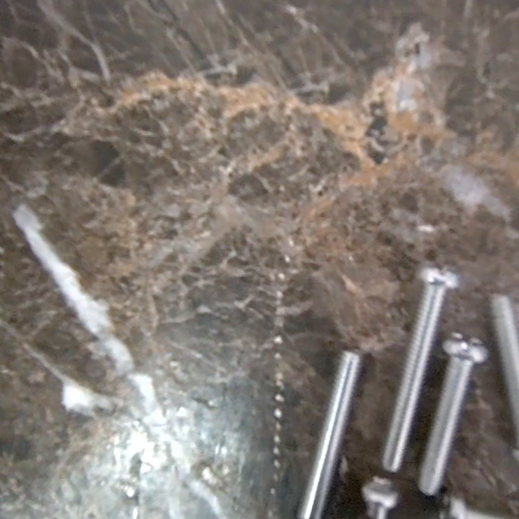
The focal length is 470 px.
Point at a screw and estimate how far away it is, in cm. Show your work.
Pixel: (438, 280)
Edge pixels: (399, 469), (441, 269)
Size in the image = √((441 − 399)² + (469 − 269)²) = 204 px
Real size ≈ 4.2 cm
Depth = focal length × real size ÷ size in the image = 470 × 4.2 ÷ 204 = 9.7 cm
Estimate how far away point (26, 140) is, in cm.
10.3
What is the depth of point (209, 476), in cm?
11.1
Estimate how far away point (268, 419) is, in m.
0.11
